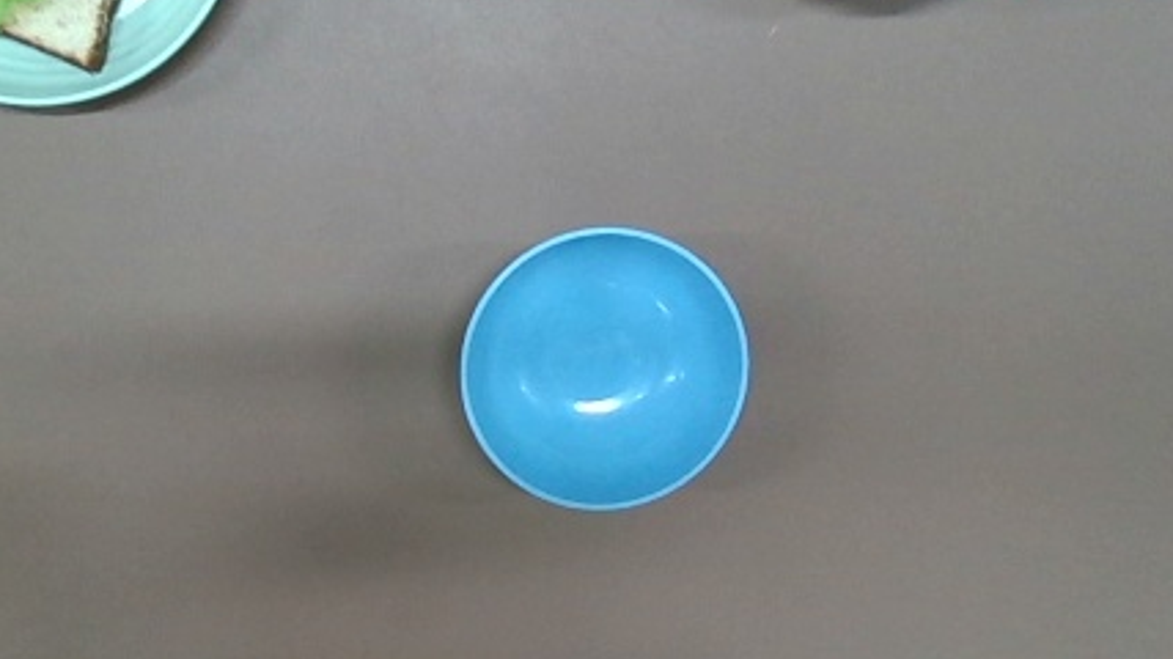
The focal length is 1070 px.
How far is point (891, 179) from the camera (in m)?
0.526
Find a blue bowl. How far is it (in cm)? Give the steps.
Position in the image: (605, 355)
Edge pixels: (462, 369), (745, 369)
Size in the image = 745 - 462 = 283 px
True size ~ 13.4 cm
Distance = focal length * true size / size in the image = 1070 * 13.4 / 283 = 50.7 cm
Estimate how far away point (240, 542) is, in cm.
56.1
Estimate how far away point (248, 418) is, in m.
0.544
